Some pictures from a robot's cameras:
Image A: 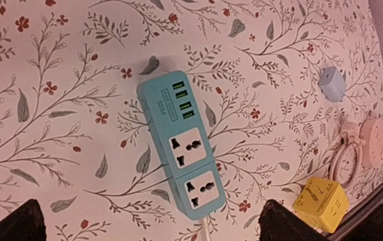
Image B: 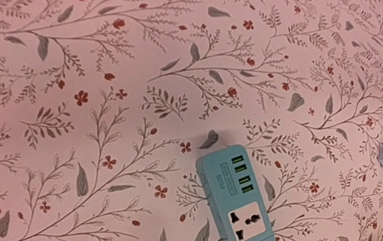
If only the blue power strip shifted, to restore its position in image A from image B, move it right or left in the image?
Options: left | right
left
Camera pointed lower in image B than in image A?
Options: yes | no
no
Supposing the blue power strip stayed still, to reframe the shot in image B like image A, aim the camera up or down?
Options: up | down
down
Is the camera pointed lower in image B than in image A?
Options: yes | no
no
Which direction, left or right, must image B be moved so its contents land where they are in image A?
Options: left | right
left
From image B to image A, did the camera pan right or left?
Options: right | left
right
